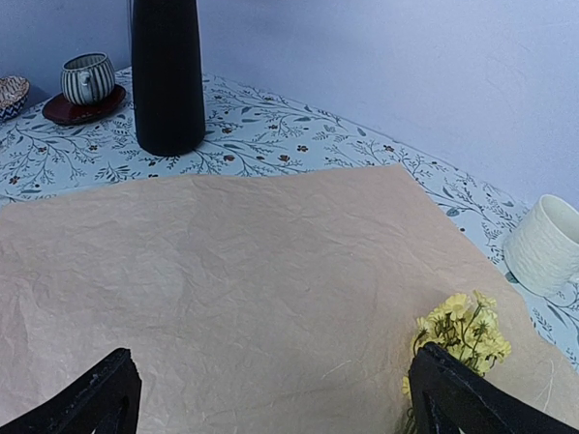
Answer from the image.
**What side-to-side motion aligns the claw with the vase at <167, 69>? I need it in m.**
Estimate: 0.119 m to the left.

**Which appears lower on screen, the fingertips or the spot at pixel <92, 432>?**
The spot at pixel <92, 432> is lower in the picture.

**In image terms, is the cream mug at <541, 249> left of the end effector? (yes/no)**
no

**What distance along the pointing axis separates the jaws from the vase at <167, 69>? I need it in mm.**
318 mm along the approach axis.

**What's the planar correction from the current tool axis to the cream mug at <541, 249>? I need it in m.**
The sideways and vertical offset from the gripper's axis to the cream mug at <541, 249> is 0.296 m to the right and 0.078 m down.

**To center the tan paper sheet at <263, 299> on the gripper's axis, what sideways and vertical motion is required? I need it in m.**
Go 0.006 m to the left and 0.106 m down.

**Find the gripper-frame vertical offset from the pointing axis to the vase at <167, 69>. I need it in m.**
The up/down offset of the vase at <167, 69> from the tool axis, in the gripper frame, is 0.076 m up.

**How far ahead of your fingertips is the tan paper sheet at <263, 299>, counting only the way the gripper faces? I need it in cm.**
Approximately 14.9 cm.

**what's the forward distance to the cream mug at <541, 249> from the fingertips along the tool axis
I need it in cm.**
16.0 cm in the pointing direction.

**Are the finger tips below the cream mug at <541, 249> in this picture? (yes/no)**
Yes.

